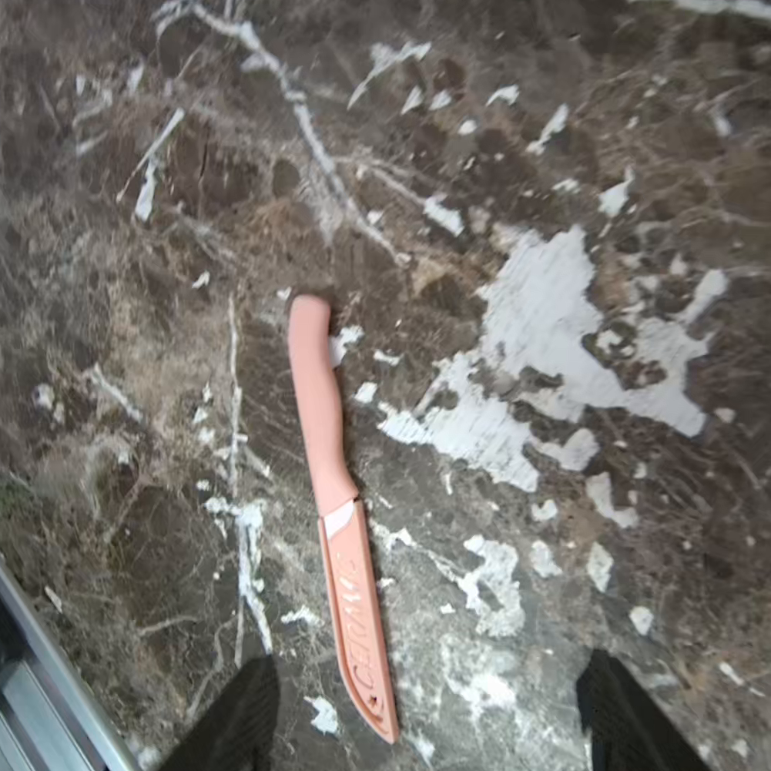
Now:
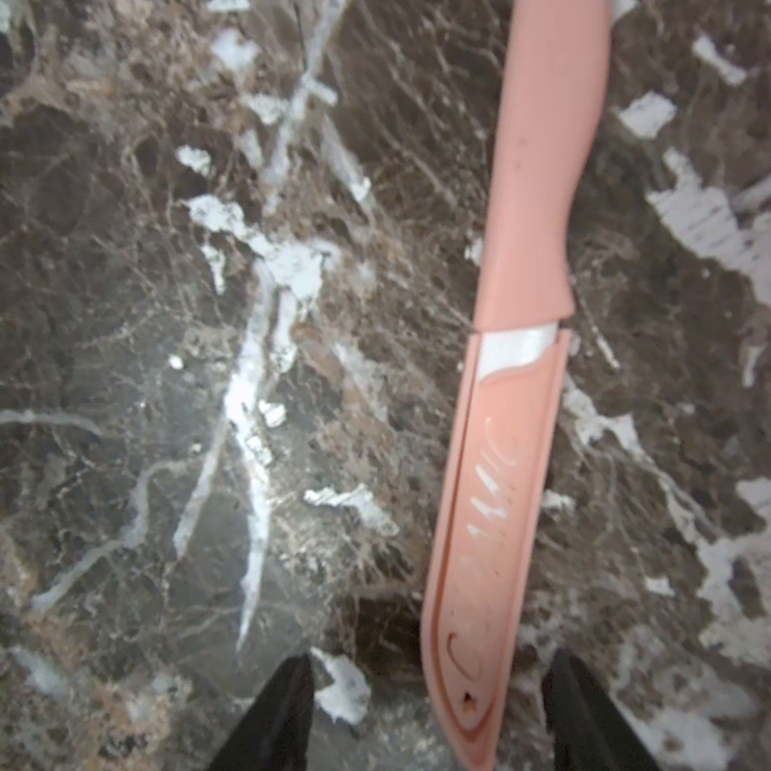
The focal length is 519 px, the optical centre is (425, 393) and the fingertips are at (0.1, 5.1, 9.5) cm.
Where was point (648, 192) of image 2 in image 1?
[377, 424]
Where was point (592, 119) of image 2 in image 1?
[336, 405]
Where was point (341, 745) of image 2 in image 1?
[331, 746]
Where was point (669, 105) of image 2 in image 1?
[373, 384]
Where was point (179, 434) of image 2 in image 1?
[225, 609]
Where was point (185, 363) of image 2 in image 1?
[220, 574]
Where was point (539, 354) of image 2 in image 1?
[351, 515]
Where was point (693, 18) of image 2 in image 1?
[370, 345]
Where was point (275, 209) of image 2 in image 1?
[237, 493]
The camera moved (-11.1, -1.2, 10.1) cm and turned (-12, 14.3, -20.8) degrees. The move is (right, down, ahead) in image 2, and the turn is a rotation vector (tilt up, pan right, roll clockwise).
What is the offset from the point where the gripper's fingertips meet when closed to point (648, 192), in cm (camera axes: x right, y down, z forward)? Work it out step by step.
Same point in image 1: (377, 424)
Lens distortion: small
Without the rotation = (377, 424) rotated by (12, -14.3, 20.8) degrees = (253, 270)
Disparity in x = 253 − 648 = -395 px
Pixels from centre = 253 − 425 = -172 px
Depth = (focal length × move right − pixels from centre × move ahead) / disparity = (519 × (-11.1) − (-172) × 10.1) / (-395) = (-5760.9 − (-1737.2)) / (-395) = -4023.7 / (-395) = 10.2 cm
Right of the camera ≈ 4.4 cm
Down from the camera ≈ -3.7 cm
Offset = (right, down, depth) − fingertips = (4.4, -3.7, 10.2) − (0.1, 5.1, 9.5) = (4.3, -8.8, 0.7) cm
Would closing now pinch that exact spot? no
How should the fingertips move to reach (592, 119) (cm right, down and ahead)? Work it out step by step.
Same point in image 1: (336, 405)
Lens distortion: small
Without the rotation = (336, 405) rotated by (12, -14.3, 20.8) degrees = (215, 232)
Disparity in x = 215 − 592 = -377 px
Pixels from centre = 215 − 425 = -210 px
Depth = (focal length × move right − pixels from centre × move ahead) / disparity = (519 × (-11.1) − (-210) × 10.1) / (-377) = (-5760.9 − (-2121)) / (-377) = -3639.9 / (-377) = 9.7 cm
Right of the camera ≈ 3.1 cm
Down from the camera ≈ -4.8 cm
Offset = (right, down, depth) − fingertips = (3.1, -4.8, 9.7) − (0.1, 5.1, 9.5) = (3.0, -9.9, 0.2) cm
Would closing now pinch that exact spot? no
